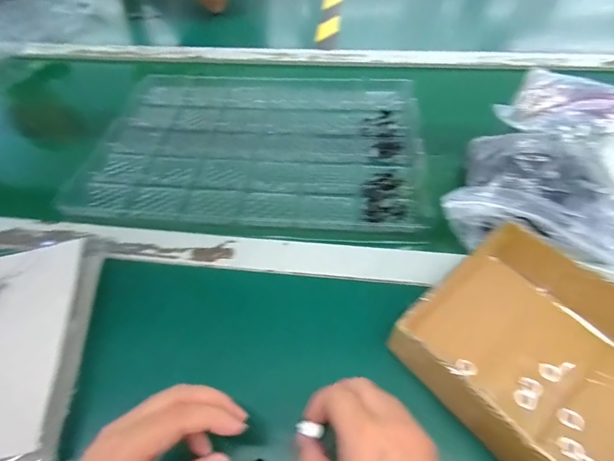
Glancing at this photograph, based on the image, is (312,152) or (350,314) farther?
(312,152)

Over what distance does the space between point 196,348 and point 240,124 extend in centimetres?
35.4

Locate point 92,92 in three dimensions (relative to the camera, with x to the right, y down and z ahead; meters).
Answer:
(-0.640, -0.413, 1.045)

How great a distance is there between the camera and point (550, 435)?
26.0 centimetres

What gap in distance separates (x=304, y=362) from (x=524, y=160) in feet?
1.00

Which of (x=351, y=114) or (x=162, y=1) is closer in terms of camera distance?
(x=351, y=114)

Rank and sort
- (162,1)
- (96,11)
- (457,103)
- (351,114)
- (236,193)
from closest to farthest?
(236,193)
(351,114)
(457,103)
(96,11)
(162,1)

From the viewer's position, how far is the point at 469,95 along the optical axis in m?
0.65

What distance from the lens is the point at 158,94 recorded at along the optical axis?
592mm

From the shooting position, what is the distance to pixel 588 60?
24.11 inches

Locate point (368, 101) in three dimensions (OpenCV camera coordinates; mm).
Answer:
(102, -213, 576)

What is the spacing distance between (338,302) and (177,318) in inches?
6.31

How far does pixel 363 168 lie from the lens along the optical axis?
1.516 ft

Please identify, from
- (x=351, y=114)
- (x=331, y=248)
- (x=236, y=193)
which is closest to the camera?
(x=331, y=248)

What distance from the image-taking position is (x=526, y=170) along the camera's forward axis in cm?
36.0

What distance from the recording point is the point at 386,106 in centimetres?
55.8

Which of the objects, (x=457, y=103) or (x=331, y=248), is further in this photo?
(x=457, y=103)

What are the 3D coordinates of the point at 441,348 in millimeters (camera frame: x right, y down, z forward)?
(117, 103, 304)

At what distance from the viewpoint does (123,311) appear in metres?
0.33

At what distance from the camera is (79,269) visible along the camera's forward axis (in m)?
0.35

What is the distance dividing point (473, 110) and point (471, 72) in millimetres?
71

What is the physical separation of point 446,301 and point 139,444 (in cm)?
26.6

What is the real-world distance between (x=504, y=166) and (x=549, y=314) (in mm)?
156
